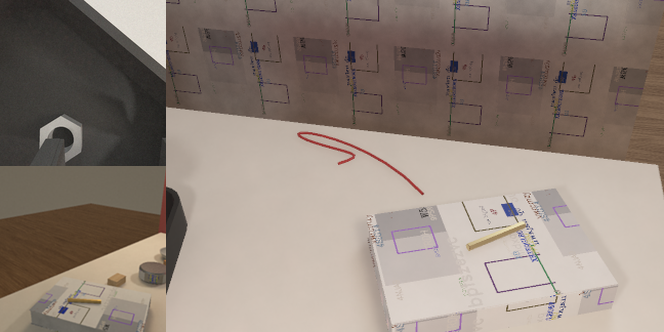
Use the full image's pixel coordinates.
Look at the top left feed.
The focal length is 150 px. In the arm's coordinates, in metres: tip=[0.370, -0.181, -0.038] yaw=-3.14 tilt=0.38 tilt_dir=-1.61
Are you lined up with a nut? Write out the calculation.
Nut: at (72, 127)
Going straight down, the gripper lands at: (107, 141)
Gap right in the picture ≈ -0.025 m
Gap up in the picture ≈ 0.013 m
Picture right, in the arm's axes = (cos(yaw), sin(yaw)) = (cos(-3.14), sin(-3.14)) = (-1.000, -0.002)
Picture up, in the arm's axes = (-sin(yaw), cos(yaw)) = (0.002, -1.000)
Move = gap right · picture right + gap up · picture up = -0.025 · (-1.000, -0.002) + 0.013 · (0.002, -1.000) = (0.025, -0.013) m
Goal = tip + move = (0.370, -0.181) + (0.025, -0.013) = (0.395, -0.194) m
Length of the move = √(0.025² + (-0.013)²) = 0.028 m
Lined up (within 0.02 m)? 0.028 ≥ 0.02, so no
